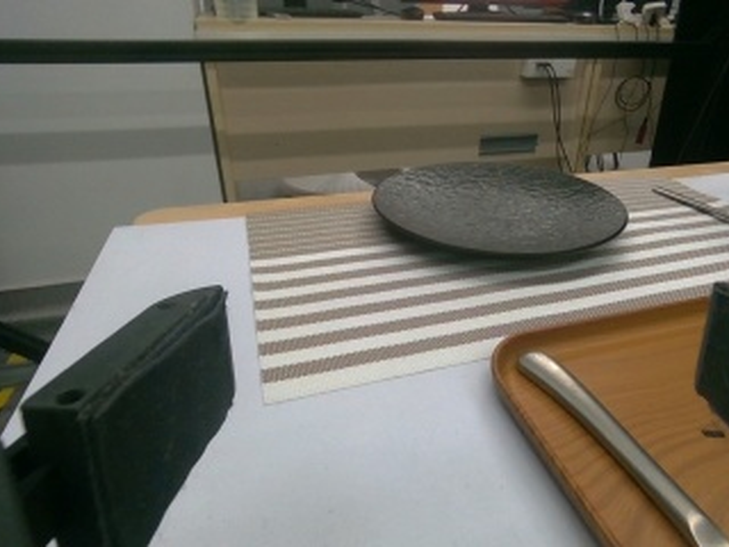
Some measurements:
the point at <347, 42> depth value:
1.0m.
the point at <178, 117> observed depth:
1.3m.
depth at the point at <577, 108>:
1.6m.
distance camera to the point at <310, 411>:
0.2m.
